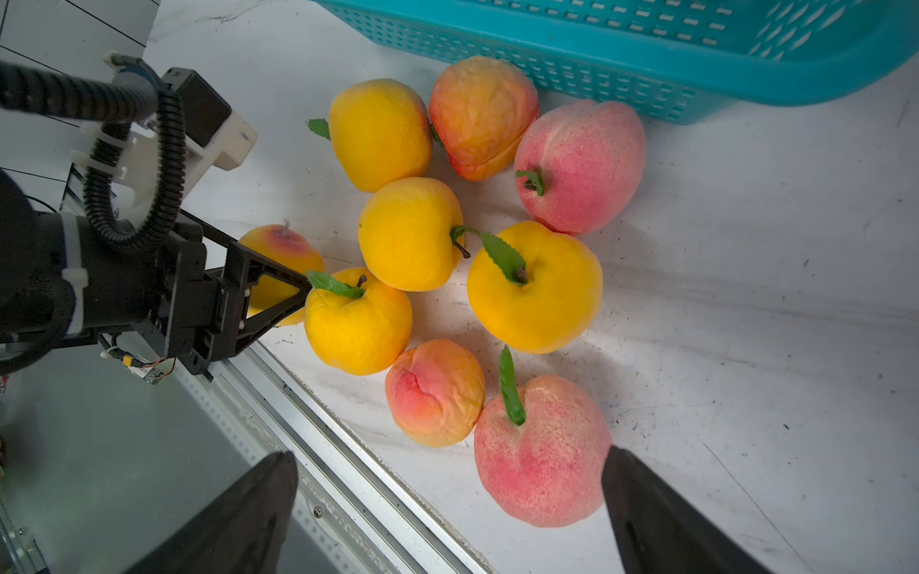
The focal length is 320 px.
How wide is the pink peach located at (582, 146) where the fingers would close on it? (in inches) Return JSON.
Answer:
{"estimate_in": 3}
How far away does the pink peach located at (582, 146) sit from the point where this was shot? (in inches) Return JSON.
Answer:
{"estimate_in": 7}
